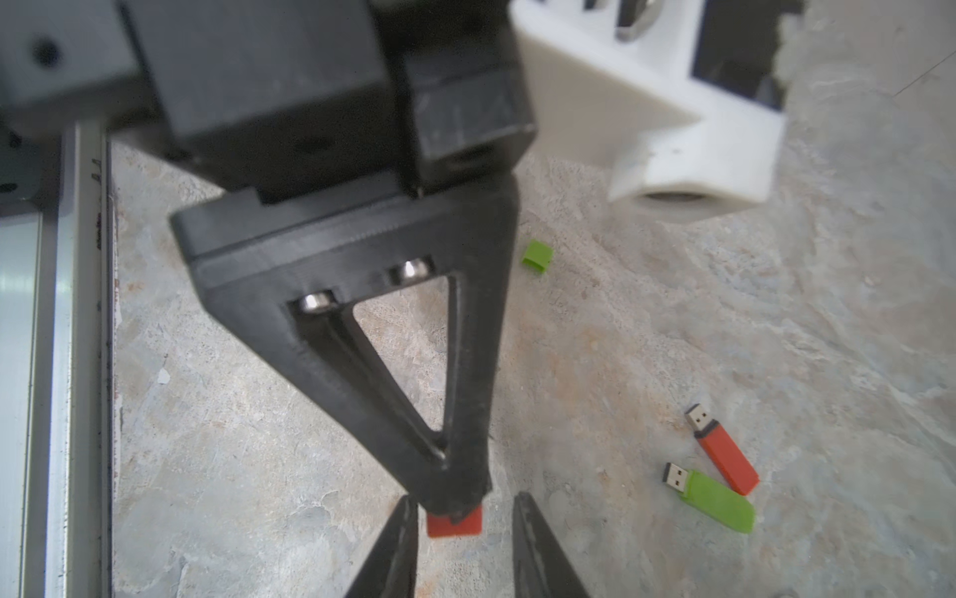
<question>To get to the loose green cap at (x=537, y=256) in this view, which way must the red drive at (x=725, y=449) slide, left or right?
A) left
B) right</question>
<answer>A</answer>
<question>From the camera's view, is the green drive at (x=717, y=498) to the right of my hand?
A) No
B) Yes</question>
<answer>B</answer>
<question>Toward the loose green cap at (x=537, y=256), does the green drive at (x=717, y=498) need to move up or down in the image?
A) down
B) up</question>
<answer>B</answer>
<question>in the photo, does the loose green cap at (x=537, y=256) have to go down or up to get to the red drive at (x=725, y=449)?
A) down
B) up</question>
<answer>A</answer>
